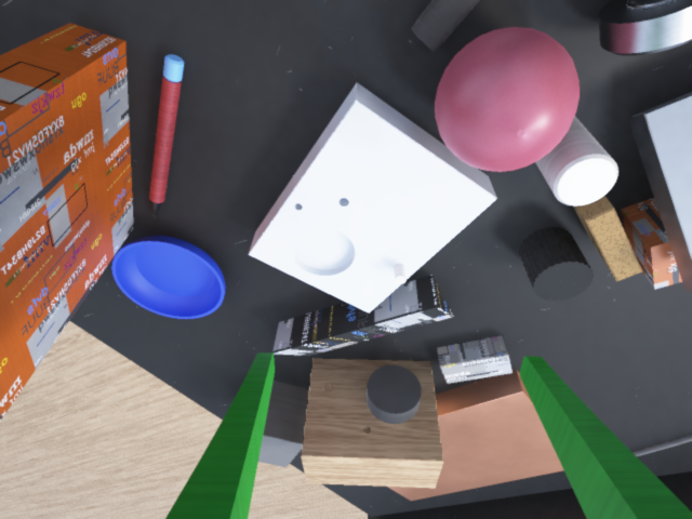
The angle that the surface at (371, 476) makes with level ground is 0°.
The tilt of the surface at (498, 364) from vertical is 90°.
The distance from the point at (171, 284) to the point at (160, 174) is 4 inches.
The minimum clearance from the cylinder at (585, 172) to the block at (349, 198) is 1 inch.
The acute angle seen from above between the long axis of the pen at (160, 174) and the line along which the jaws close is 69°.
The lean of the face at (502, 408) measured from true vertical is 90°.
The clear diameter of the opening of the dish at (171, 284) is 3 inches.
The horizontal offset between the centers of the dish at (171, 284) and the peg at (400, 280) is 6 inches.
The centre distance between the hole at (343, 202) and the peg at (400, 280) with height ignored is 2 inches.
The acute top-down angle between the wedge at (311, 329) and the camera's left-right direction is 27°.
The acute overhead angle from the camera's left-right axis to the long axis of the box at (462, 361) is 21°.
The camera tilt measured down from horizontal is 48°.
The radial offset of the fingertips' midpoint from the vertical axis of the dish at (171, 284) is 6 inches.
